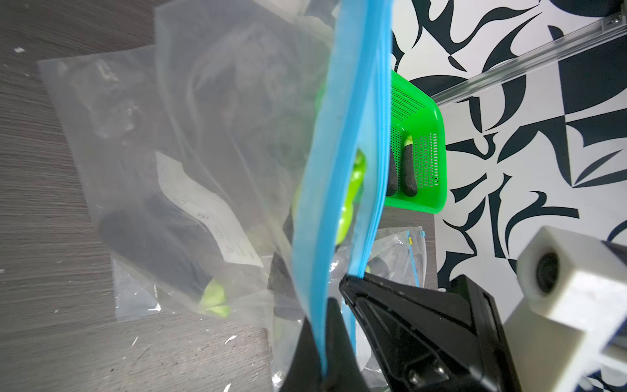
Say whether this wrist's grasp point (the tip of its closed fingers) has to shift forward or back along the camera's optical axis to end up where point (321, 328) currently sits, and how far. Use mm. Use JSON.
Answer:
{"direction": "back", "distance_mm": 22}

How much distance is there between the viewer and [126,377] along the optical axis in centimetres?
25.0

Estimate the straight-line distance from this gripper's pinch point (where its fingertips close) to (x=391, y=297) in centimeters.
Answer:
5.6

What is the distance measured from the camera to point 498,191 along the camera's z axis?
60.1cm

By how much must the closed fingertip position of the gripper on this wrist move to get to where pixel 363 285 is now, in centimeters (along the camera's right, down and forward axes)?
(2.7, 0.5, 4.0)

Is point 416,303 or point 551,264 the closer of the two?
point 551,264

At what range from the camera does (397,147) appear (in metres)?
0.579

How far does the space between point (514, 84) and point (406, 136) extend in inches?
12.36

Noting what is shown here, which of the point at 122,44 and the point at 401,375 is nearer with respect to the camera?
the point at 401,375

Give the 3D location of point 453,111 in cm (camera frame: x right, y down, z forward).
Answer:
(43.4, -23.3, 70.8)

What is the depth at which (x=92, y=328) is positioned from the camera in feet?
0.781

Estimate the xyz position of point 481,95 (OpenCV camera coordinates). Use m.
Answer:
(0.481, -0.259, 0.649)

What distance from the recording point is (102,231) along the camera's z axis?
0.817ft

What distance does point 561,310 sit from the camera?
0.294 feet

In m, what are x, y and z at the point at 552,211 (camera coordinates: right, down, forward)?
(0.548, 0.051, 0.513)

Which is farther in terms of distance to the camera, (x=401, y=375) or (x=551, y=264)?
(x=401, y=375)

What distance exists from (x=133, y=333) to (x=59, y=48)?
0.313m

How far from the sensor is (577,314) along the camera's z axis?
8.7cm

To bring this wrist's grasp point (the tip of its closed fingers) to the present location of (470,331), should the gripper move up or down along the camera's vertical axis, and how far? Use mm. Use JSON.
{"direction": "down", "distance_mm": 25}

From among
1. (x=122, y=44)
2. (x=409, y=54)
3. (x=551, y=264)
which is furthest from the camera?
(x=409, y=54)

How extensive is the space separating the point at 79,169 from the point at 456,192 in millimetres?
826

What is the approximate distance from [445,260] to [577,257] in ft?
2.294

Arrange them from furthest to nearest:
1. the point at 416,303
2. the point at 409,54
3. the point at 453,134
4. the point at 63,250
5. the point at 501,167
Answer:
the point at 453,134 > the point at 501,167 > the point at 409,54 > the point at 63,250 > the point at 416,303

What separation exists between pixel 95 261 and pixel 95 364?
103mm

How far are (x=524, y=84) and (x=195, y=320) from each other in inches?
33.99

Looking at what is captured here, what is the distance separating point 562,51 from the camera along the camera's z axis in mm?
503

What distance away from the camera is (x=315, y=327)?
0.253ft
